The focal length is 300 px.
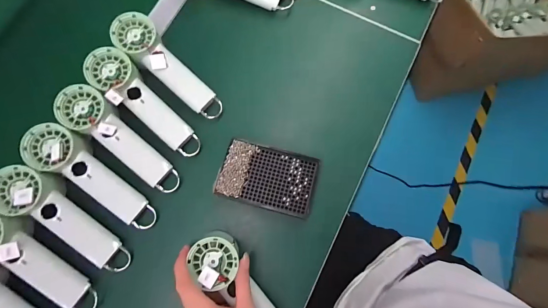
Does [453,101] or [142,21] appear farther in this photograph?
[453,101]

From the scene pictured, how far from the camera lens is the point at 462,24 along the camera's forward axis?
37.08 inches

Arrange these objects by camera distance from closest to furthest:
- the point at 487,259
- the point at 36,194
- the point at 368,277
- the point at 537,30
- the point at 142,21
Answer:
the point at 36,194 < the point at 142,21 < the point at 368,277 < the point at 487,259 < the point at 537,30

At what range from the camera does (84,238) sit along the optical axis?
0.40 metres

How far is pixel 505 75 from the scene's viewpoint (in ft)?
4.10

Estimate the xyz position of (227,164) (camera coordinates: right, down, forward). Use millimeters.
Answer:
(-67, 16, 431)

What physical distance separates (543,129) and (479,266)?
25.56 inches

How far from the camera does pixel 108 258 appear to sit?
15.88 inches

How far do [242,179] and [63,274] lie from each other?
0.872ft

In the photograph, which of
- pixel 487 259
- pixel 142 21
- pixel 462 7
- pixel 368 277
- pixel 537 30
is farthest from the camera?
pixel 537 30

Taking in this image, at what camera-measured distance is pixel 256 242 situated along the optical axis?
440mm

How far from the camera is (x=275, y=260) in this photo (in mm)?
430

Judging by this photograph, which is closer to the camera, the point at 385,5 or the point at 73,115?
the point at 73,115

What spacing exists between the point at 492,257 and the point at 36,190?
1298mm

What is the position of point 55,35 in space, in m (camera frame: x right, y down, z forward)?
(-0.415, -0.225, 0.566)

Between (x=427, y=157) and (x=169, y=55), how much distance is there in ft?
3.85

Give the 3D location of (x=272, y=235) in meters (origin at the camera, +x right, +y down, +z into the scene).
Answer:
(-0.002, 0.120, 0.440)

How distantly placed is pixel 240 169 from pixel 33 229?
0.30 m

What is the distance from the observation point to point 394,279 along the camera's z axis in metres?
0.48

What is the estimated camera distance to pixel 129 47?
1.471 ft

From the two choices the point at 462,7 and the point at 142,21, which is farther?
the point at 462,7

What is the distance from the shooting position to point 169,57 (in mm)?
457

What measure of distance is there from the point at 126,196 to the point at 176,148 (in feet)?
0.32
